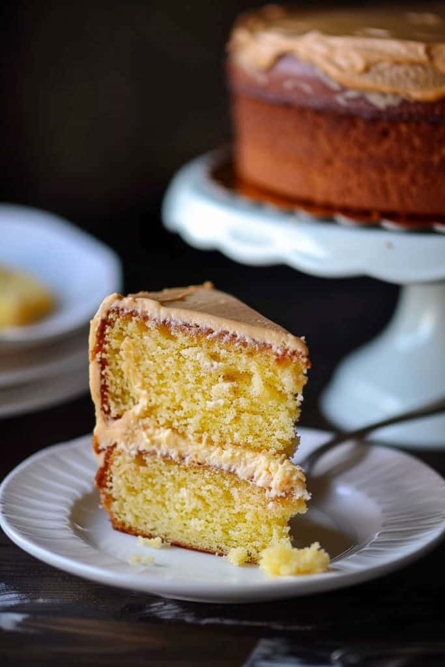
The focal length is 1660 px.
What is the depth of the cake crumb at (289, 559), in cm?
65.0
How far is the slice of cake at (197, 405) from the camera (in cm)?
69.6
